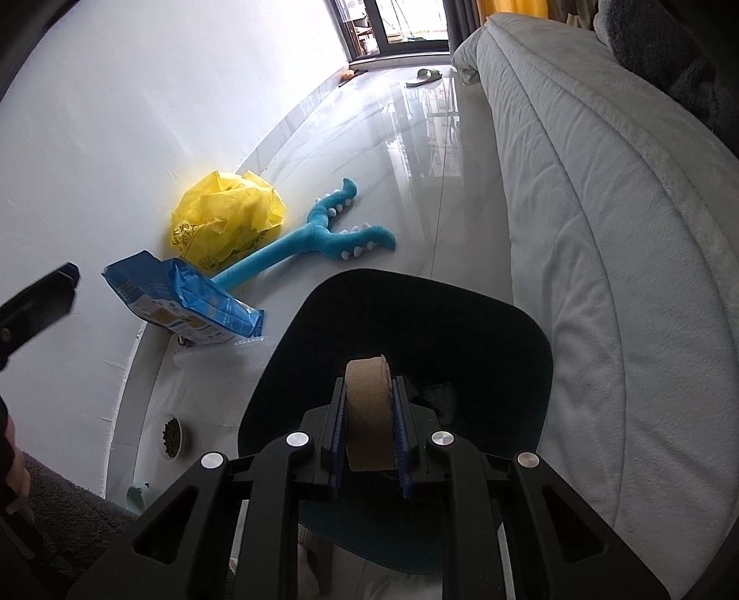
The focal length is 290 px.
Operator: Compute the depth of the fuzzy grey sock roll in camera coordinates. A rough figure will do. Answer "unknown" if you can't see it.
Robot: unknown
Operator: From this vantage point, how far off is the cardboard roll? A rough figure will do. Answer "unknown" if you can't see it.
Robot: Around 109 mm.
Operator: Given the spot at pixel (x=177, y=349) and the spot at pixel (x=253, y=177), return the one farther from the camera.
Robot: The spot at pixel (x=253, y=177).
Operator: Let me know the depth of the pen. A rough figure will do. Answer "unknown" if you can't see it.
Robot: unknown
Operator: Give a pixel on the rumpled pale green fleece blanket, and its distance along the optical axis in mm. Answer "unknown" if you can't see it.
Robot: unknown
